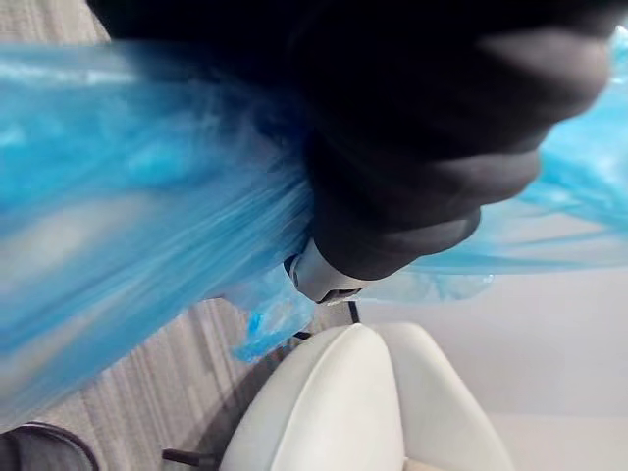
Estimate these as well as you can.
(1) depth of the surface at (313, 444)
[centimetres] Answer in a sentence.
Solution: The camera sees the surface at (313, 444) at a depth of 55.1 centimetres.
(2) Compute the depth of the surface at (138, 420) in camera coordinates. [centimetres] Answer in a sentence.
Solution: The distance from the camera to the surface at (138, 420) is 63.3 centimetres.
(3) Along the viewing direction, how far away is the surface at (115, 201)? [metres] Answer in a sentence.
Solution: In this image, the depth of the surface at (115, 201) is roughly 0.072 metres.
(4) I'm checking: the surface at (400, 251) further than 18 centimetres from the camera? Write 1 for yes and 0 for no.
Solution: 0
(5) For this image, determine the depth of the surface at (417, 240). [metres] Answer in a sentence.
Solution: The camera is separated from the surface at (417, 240) by 0.081 metres.
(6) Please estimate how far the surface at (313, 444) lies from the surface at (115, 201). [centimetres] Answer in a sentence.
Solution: Measured in 3D, the distance from the surface at (313, 444) to the surface at (115, 201) is 61.3 centimetres.
